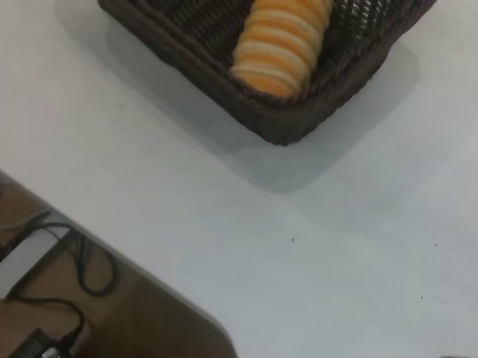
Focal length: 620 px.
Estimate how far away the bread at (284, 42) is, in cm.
48.8
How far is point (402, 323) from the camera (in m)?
0.441
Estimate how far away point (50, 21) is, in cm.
55.0
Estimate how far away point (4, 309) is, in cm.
130.6
